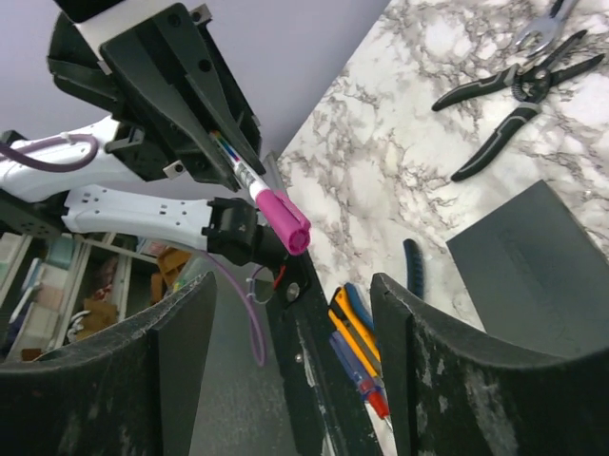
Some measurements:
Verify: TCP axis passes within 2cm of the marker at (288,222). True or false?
True.

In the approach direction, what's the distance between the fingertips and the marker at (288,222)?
About 2.2cm.

